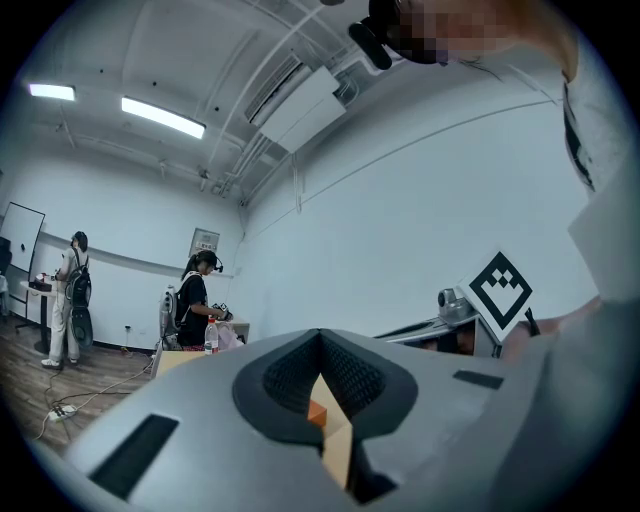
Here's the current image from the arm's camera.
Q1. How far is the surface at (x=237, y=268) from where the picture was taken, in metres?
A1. I'd estimate 2.681 m.

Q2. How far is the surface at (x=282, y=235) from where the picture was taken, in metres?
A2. I'd estimate 1.835 m.

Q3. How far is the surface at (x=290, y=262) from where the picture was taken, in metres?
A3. I'd estimate 1.604 m.

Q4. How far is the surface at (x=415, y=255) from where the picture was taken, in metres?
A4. I'd estimate 0.802 m.

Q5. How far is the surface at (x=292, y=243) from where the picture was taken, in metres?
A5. I'd estimate 1.652 m.

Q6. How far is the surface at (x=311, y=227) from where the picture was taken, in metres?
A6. I'd estimate 1.488 m.

